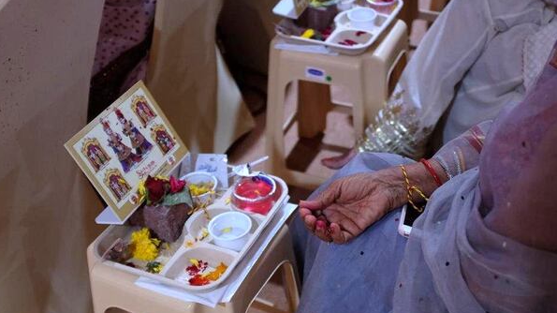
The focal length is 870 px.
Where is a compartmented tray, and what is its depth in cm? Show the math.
Location: (192, 245)
Opposite edges: (106, 263), (287, 200)
Span in the image = √((287 - 106)² + (263 - 200)²) = 192 px
Actual span ≈ 28.8 cm
Depth = focal length · actual span / span in the image = 870 · 28.8 / 192 = 130.5 cm
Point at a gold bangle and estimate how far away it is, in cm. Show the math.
Location: (412, 190)
Opposite edges: (401, 165), (421, 212)
Span in the image = √((421 - 401)² + (212 - 165)²) = 51 px
Actual span ≈ 7.7 cm
Depth = focal length · actual span / span in the image = 870 · 7.7 / 51 = 131.4 cm
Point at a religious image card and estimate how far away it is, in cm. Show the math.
Location: (126, 149)
Opposite edges: (102, 196), (153, 98)
Span in the image = √((153 - 102)² + (196 - 98)²) = 110 px
Actual span ≈ 16.3 cm
Depth = focal length · actual span / span in the image = 870 · 16.3 / 110 = 128.9 cm
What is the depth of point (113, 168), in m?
1.26
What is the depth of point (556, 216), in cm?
96.7
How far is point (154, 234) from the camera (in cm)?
132.0
